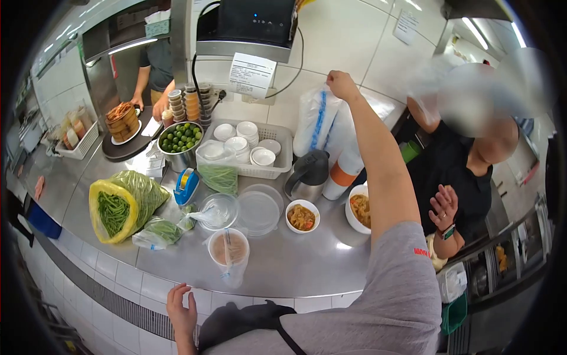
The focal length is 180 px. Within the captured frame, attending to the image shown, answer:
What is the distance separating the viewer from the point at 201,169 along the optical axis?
498 mm

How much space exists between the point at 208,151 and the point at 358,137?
42.1 cm

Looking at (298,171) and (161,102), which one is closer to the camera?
(298,171)

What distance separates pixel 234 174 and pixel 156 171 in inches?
12.87

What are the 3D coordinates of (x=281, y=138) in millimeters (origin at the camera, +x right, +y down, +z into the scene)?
(-8, -154, 706)

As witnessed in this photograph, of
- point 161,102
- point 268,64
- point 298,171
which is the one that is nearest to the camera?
point 268,64

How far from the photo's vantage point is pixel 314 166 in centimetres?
51.6

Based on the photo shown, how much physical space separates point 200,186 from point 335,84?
1.813 feet

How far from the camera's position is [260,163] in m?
0.57

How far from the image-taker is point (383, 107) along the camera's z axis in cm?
48.4

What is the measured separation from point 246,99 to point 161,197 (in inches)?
17.58

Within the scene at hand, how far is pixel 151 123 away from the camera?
2.252ft

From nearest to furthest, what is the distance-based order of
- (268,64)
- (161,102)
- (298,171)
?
1. (268,64)
2. (298,171)
3. (161,102)

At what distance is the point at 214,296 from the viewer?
104.8 cm

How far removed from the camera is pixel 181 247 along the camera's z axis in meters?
0.45

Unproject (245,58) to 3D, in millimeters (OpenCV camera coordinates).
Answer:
(-69, -215, 270)

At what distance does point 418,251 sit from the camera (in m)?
0.15

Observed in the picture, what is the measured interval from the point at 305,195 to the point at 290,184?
0.313 feet

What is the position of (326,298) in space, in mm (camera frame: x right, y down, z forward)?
(134, 381, 473)

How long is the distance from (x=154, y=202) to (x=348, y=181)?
656 mm

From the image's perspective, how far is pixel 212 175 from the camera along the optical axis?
506 mm
